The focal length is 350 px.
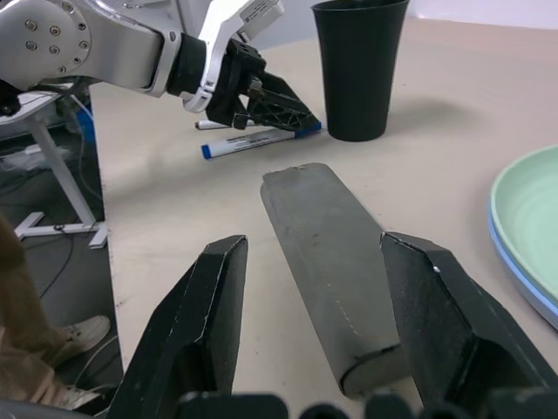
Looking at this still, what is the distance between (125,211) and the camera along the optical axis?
0.956 ft

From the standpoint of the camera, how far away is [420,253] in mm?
78

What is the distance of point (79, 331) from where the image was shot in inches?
36.87

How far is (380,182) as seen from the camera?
0.901 ft

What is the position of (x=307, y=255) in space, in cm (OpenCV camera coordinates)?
(1.7, 2.4, 17.8)

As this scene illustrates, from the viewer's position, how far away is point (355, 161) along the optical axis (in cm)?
30.4

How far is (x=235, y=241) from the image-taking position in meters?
0.090

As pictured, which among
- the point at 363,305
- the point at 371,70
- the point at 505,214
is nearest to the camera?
the point at 363,305

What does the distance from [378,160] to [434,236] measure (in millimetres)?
104

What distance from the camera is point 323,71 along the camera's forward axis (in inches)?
12.12

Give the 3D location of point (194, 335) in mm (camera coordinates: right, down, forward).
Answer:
(-14, 22, 61)

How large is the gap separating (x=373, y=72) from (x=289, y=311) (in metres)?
0.215

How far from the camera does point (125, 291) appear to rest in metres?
0.220

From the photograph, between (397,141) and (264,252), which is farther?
(397,141)

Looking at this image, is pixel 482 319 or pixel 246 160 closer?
pixel 482 319

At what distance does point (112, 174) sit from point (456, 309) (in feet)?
1.151

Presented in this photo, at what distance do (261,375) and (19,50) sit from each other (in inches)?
9.46

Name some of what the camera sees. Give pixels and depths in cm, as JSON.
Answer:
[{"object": "case", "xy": [331, 262], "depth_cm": 17.1}]
